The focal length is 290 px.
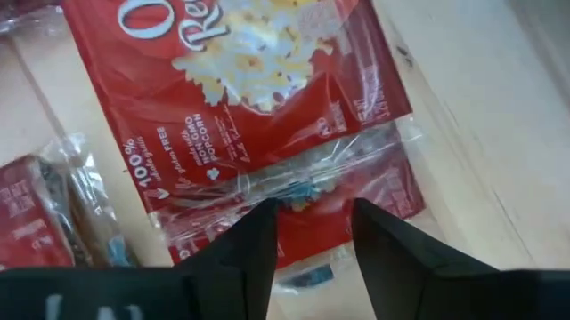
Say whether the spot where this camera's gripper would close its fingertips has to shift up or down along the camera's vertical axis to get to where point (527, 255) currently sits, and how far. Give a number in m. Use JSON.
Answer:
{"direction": "down", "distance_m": 0.024}

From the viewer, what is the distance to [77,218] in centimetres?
11.8

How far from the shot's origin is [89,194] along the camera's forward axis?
123 millimetres

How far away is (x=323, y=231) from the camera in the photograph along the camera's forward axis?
11.7cm

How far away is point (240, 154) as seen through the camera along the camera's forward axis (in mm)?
95

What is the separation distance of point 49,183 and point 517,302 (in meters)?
0.147

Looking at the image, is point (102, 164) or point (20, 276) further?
point (102, 164)

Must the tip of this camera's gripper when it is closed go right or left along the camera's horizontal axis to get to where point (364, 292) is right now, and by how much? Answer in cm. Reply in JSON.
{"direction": "right", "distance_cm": 2.3}

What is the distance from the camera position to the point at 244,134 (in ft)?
0.310

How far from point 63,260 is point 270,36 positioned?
0.113 meters

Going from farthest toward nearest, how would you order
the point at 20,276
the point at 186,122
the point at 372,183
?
the point at 372,183, the point at 186,122, the point at 20,276

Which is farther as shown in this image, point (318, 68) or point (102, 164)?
point (102, 164)

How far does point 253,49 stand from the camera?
9.2cm

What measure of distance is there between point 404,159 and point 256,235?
80mm

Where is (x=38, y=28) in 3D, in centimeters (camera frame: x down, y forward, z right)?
(-5.8, 12.2, -10.8)

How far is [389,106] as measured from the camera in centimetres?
9.7

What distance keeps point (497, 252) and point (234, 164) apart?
0.123 metres

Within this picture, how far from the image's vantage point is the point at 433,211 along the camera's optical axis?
126mm

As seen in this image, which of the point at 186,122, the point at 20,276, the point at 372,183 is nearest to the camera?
the point at 20,276

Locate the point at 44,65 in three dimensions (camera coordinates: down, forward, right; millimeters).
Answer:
(-42, 123, -105)

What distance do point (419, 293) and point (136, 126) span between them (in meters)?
0.091

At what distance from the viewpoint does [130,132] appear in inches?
3.57

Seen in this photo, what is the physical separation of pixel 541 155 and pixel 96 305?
6.61 inches

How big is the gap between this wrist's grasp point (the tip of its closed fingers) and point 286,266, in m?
0.028

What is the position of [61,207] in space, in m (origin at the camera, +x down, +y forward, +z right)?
(0.018, 0.113, -0.091)

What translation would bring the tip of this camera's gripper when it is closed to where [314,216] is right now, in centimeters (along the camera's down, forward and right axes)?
(0.4, 0.7, 0.0)

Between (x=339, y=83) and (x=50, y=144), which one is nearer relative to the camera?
(x=339, y=83)
